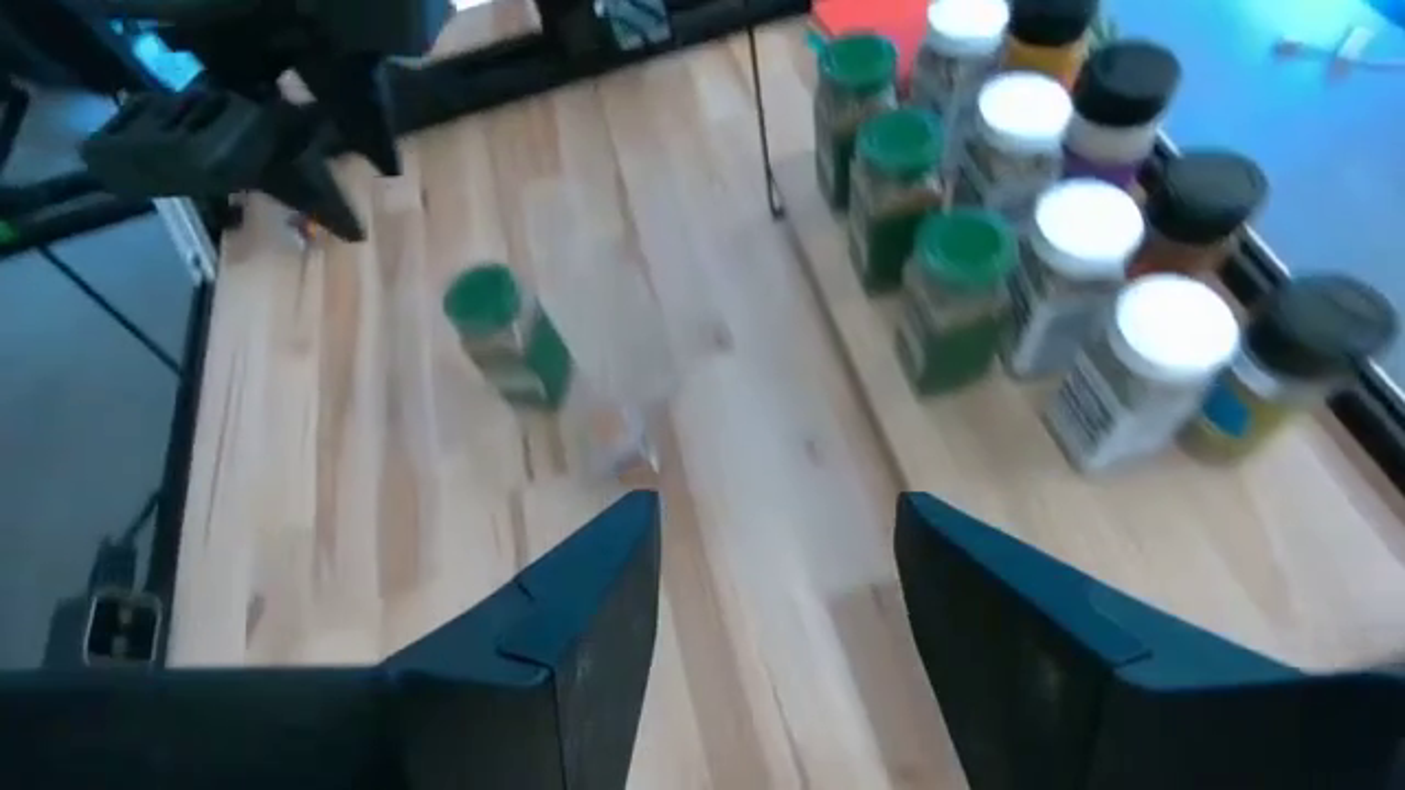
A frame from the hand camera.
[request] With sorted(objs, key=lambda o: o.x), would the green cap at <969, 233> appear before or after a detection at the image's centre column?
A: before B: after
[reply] B
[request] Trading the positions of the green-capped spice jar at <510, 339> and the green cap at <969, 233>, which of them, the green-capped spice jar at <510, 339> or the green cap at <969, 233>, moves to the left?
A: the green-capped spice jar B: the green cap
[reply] B
